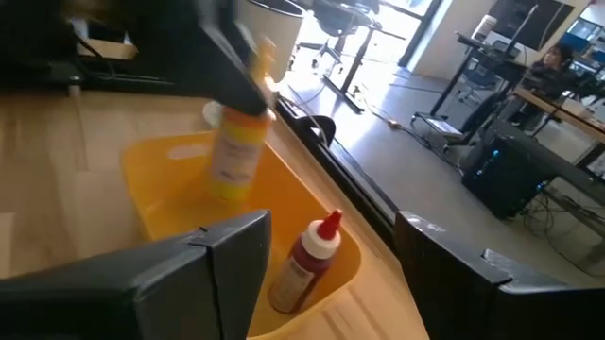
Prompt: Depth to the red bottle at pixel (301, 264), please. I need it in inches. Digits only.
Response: 9.3

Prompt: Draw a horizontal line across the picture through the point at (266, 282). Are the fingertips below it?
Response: no

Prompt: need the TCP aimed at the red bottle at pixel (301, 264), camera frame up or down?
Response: down

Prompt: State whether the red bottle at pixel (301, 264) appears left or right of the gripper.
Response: left

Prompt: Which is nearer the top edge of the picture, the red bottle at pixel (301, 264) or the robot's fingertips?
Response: the robot's fingertips

